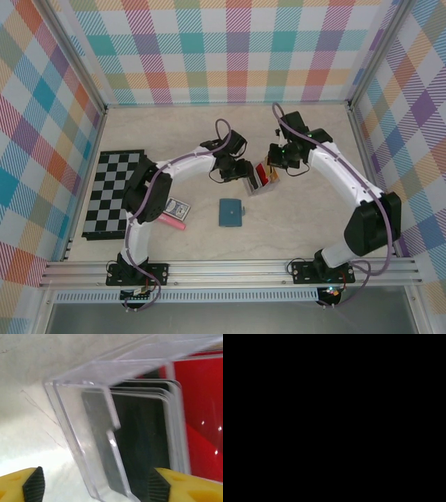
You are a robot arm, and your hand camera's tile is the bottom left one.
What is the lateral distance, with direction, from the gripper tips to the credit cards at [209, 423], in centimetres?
6.5 cm to the right

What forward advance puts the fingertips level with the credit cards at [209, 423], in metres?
0.028 m

